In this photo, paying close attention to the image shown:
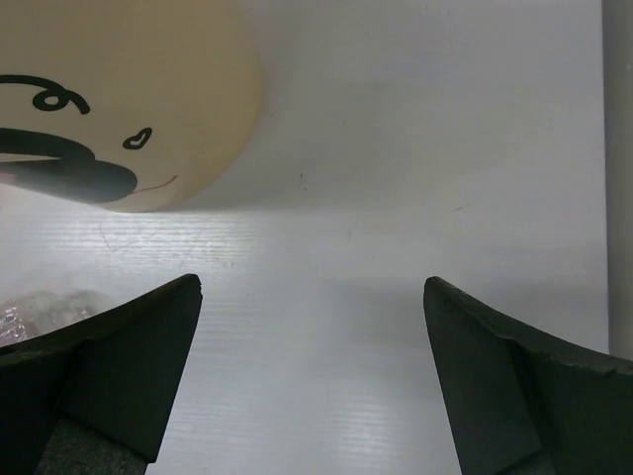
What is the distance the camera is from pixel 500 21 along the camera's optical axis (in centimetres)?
30.5

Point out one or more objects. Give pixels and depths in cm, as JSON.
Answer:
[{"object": "bin", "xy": [120, 99], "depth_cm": 15.6}]

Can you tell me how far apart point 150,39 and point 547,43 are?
29.9cm

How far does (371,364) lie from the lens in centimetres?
28.8

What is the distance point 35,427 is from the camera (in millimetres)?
66

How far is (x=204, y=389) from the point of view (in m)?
0.289

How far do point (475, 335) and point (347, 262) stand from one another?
0.647ft

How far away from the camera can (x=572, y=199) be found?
11.60 inches

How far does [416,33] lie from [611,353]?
0.936 feet

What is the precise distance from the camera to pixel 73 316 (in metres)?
0.294

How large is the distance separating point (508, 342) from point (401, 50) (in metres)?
0.280

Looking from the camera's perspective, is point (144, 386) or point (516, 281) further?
point (516, 281)

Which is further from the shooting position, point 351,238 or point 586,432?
point 351,238

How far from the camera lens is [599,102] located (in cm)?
29.9

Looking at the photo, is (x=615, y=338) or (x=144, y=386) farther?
(x=615, y=338)

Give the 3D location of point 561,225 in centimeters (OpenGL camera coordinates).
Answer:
(18.0, 0.7, -29.3)

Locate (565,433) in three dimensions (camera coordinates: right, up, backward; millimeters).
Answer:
(39, -32, -62)

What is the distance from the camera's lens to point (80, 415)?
78 mm
